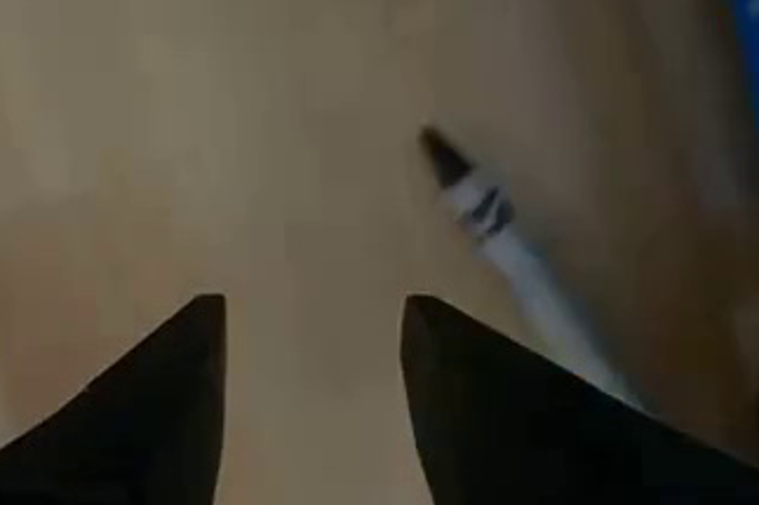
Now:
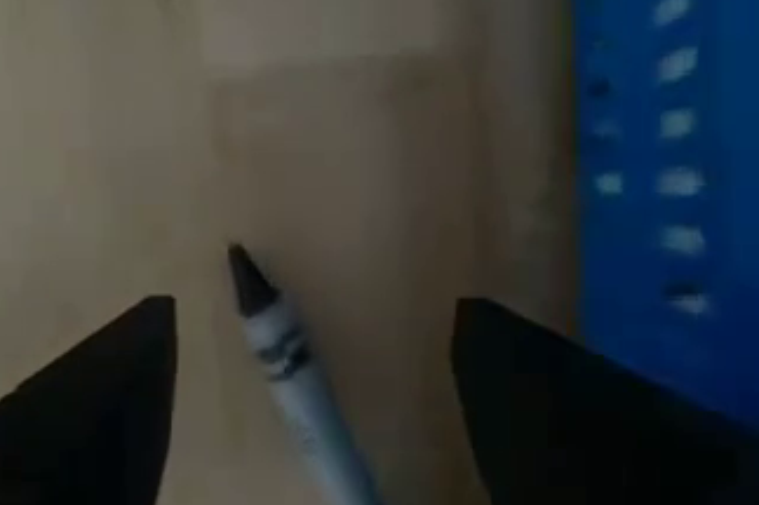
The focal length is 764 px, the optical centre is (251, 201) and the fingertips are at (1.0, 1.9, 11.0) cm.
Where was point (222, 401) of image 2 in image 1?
[437, 267]
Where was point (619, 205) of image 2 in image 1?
out of view
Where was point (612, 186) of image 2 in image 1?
out of view
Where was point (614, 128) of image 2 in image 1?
out of view
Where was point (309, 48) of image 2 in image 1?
out of view
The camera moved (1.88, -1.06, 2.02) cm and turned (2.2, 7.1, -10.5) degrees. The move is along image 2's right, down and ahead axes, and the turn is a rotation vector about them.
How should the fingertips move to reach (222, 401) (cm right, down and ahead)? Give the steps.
In image 1: (437, 267)
Lens distortion: small
Without the rotation = (437, 267) rotated by (-2.2, -7.1, 10.5) degrees = (323, 319)
Shift in x = 323 − 222 = 101 px
Pixels from centre = 323 − 251 = 72 px
Depth = (focal length × move right − pixels from centre × move ahead) / shift = (764 × 1.88 − 72 × 2.02) / 101 = (1436.32 − 145.44) / 101 = 1290.88 / 101 = 12.8 cm
Right of the camera = (x − centre x) × depth / focal length = (222 − 251) × 12.8 / 764 = -0.5 cm
Down from the camera = (y − centre y) × depth / focal length = (401 − 201) × 12.8 / 764 = 3.4 cm
Offset = (right, down, depth) − fingertips = (-0.5, 3.4, 12.8) − (1.0, 1.9, 11.0) = (-1.5, 1.5, 1.8) cm
Is that point where the fingertips would close? no
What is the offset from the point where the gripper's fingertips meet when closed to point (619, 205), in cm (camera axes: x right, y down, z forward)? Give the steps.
In image 1: out of view, so can't triangulate
Depth ≈ 11.3 cm
Right of the camera = (x − centre x) × depth / focal length = (619 − 251) × 11.3 / 764 = 5.4 cm
Down from the camera = (y − centre y) × depth / focal length = (205 − 201) × 11.3 / 764 = 0.1 cm
Offset = (right, down, depth) − fingertips = (5.4, 0.1, 11.3) − (1.0, 1.9, 11.0) = (4.4, -1.8, 0.3) cm
Is that point where the fingertips would close? maybe
